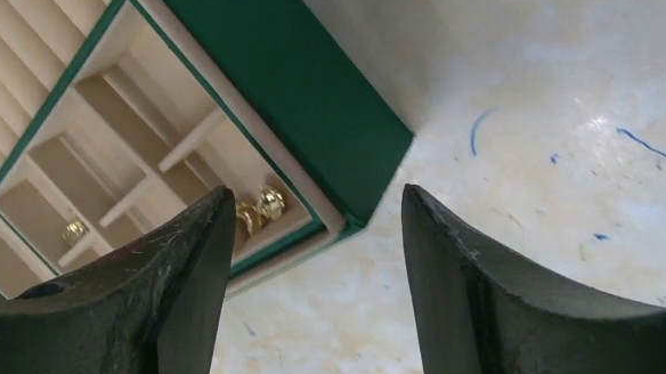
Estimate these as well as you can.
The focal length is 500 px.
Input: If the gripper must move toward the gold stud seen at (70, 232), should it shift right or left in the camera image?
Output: left
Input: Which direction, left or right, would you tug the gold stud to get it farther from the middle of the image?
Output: left
